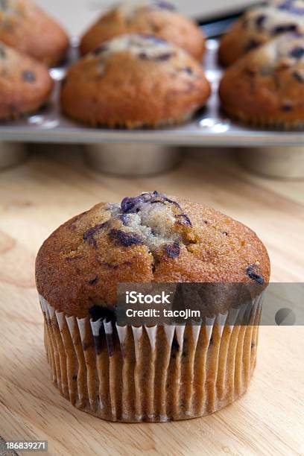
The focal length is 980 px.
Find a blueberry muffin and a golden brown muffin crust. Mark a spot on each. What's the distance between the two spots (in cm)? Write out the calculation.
Blueberry muffin: at (145, 350), depth ≈ 31.4 cm
Golden brown muffin crust: at (145, 250), depth ≈ 31.7 cm
Difference in the image plane ≈ 3.2 cm
Depth difference = 31.7 − 31.4 = 0.3 cm
Straight-line distance = √(difference in the image plane² + depth difference²) = √(3.2² + 0.3²) = 3.2 cm
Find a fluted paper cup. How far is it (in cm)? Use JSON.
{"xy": [151, 363], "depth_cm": 31.5}
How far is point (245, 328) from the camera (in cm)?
32.5
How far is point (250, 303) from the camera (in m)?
0.32
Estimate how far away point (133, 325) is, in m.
0.31
